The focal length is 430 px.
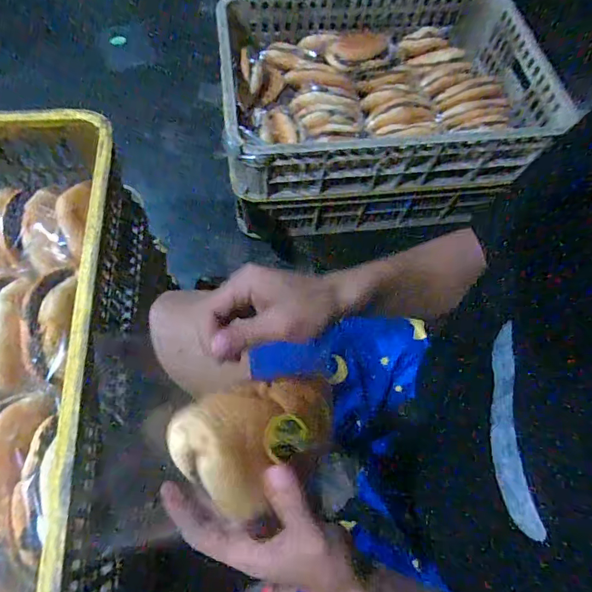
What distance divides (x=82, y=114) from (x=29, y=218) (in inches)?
5.66

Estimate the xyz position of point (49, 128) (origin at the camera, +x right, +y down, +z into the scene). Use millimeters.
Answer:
(-296, -202, 500)

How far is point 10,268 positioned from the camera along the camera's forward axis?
20.16 inches

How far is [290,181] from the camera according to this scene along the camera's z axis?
0.767m

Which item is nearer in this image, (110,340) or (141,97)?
(110,340)

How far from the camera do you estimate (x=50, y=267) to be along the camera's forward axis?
51.0 cm

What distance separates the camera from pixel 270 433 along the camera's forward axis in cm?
27.5

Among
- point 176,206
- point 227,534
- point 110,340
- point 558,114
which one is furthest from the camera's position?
point 176,206

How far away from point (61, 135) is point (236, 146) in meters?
0.252

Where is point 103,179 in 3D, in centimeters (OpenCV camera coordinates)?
(-21.7, -13.1, 47.3)

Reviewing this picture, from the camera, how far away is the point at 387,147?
71.1cm

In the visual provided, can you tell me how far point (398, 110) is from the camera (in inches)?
32.93

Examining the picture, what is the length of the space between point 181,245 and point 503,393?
0.798 m

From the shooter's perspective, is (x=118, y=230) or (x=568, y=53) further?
(x=568, y=53)

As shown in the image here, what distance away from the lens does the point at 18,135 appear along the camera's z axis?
507 mm

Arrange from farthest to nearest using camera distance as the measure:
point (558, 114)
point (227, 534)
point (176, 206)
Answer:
point (176, 206) > point (558, 114) > point (227, 534)

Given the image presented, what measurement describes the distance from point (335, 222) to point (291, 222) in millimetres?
94

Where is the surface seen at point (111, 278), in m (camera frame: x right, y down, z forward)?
(-0.220, -0.021, 0.507)

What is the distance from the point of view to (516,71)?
89.2 centimetres

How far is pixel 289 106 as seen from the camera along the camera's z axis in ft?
2.710

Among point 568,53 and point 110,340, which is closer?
point 110,340

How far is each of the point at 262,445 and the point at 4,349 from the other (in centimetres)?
34.0

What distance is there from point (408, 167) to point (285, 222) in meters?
0.276
